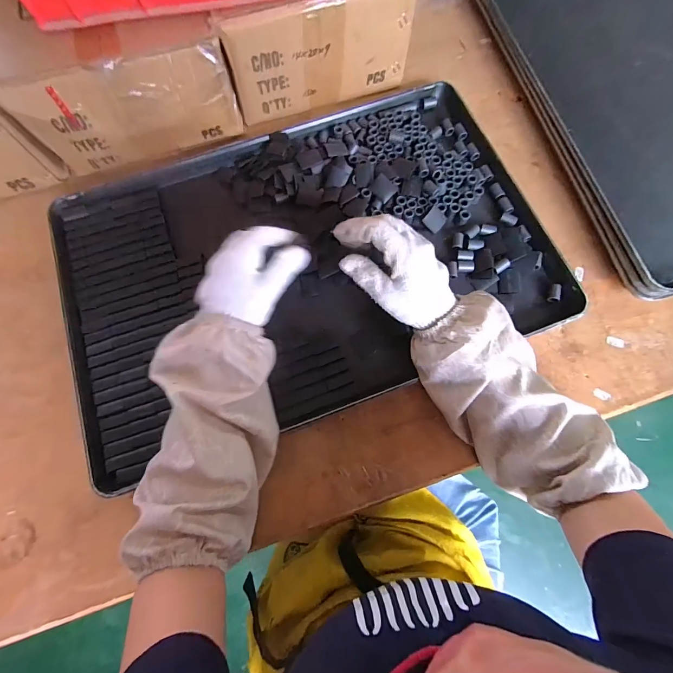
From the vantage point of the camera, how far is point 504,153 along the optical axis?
505mm

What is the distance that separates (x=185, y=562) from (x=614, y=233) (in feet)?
1.951

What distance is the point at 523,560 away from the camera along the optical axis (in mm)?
955

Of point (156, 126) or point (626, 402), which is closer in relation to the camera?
point (626, 402)

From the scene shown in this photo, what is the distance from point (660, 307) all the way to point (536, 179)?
0.235m

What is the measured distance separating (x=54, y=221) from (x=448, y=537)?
2.115 feet

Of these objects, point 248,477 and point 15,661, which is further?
point 15,661

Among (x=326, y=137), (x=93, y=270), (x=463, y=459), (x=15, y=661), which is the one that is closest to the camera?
(x=463, y=459)

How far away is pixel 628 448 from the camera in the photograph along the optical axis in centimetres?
112.2

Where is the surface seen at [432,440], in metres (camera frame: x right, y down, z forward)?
(0.111, 0.121, 0.392)

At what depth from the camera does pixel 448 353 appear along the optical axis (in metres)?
0.323

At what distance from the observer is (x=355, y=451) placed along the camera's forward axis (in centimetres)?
38.6

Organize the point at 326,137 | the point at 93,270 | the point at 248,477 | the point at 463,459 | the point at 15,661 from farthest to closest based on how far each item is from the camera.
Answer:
the point at 15,661 > the point at 326,137 > the point at 93,270 > the point at 463,459 > the point at 248,477

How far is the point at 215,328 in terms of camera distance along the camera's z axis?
0.302m

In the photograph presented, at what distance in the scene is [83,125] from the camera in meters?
0.418

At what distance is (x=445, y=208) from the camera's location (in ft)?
1.460

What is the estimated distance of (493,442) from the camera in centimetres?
35.6

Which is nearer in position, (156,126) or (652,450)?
(156,126)

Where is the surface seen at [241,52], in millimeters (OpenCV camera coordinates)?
(-116, -346, 411)

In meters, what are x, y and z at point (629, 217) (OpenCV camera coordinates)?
(0.451, -0.184, 0.519)

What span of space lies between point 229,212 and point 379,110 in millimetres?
270

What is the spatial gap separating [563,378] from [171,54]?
0.592 meters

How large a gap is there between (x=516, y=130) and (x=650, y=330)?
336 mm
